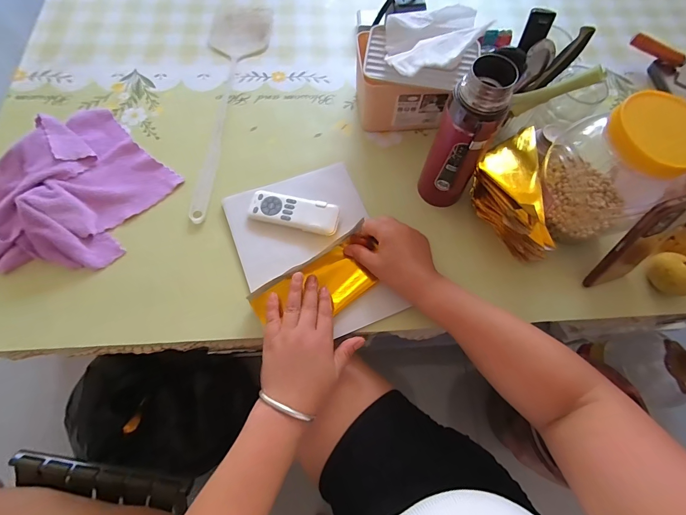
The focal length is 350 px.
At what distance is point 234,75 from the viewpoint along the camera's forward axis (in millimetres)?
612

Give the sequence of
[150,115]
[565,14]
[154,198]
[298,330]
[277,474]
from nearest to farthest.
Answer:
1. [277,474]
2. [298,330]
3. [154,198]
4. [150,115]
5. [565,14]

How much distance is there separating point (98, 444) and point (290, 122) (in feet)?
2.305

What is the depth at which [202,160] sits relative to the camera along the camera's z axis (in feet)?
1.785

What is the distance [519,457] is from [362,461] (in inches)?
14.17

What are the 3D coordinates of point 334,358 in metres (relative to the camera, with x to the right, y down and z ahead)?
(-0.008, 0.116, 0.406)

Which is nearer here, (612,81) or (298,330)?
(298,330)

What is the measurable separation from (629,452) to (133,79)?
819 mm

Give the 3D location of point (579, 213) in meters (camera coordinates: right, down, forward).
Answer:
(0.329, -0.061, 0.460)

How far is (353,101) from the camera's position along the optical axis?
0.586m

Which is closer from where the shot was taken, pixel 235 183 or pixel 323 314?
pixel 323 314

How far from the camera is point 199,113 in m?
0.580

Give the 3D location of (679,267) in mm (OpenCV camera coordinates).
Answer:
(443, 13, 432)

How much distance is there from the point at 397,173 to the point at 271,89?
27.0 cm

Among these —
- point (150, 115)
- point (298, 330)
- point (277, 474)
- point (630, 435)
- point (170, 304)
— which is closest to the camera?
point (630, 435)

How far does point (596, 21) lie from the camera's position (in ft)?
2.158

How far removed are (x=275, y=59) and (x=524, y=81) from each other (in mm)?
426

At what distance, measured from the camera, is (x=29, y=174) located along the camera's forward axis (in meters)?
0.484

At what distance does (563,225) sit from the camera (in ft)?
1.499

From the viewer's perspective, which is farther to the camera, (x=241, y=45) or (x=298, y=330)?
(x=241, y=45)

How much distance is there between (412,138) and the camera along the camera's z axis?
561mm

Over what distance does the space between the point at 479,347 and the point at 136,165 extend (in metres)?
0.547

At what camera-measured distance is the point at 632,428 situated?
286mm
